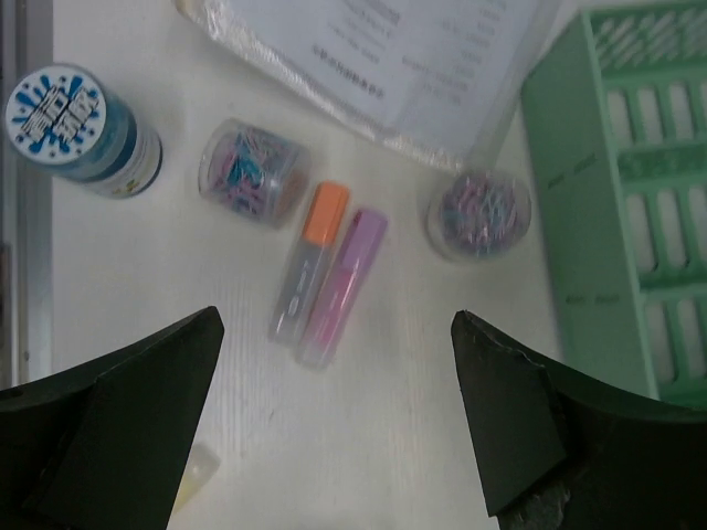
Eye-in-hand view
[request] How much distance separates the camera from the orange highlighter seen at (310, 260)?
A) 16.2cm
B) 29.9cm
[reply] B) 29.9cm
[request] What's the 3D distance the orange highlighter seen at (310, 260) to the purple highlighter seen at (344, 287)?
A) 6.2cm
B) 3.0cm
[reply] B) 3.0cm
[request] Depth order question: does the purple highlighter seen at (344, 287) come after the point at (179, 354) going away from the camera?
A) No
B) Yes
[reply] B) Yes
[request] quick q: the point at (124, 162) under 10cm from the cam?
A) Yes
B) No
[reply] B) No
